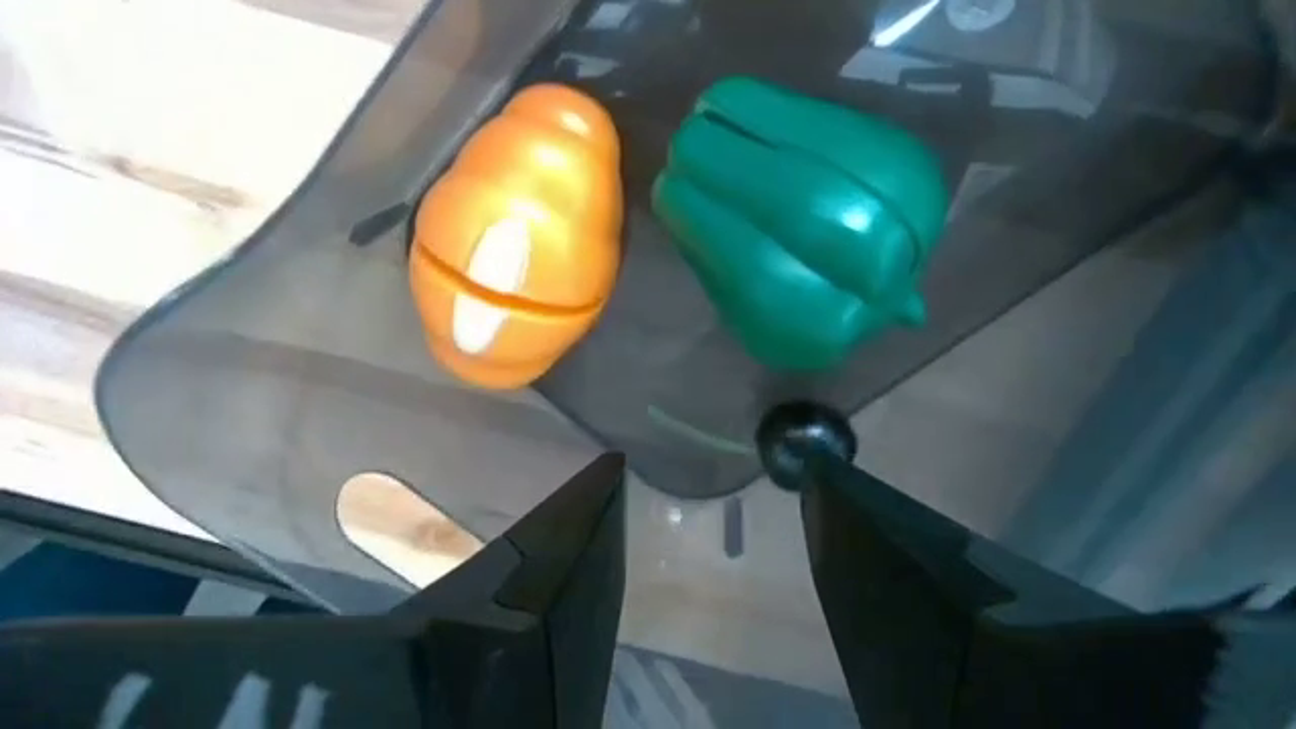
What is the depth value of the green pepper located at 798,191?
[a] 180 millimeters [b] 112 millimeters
[b] 112 millimeters
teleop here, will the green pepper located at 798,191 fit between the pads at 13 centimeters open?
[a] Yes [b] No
[a] Yes
